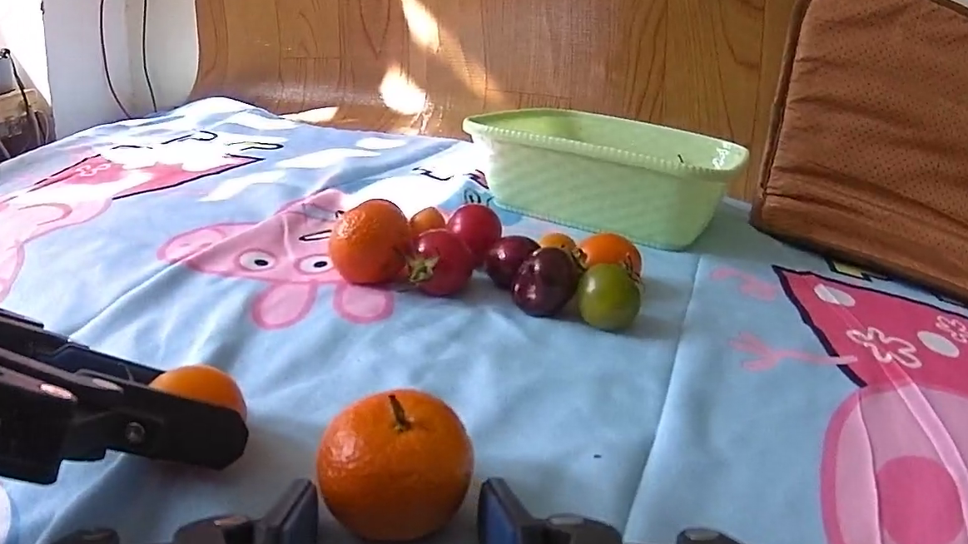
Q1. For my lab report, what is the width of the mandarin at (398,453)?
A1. 36 mm.

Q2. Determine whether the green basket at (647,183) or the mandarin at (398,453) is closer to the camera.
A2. The mandarin.

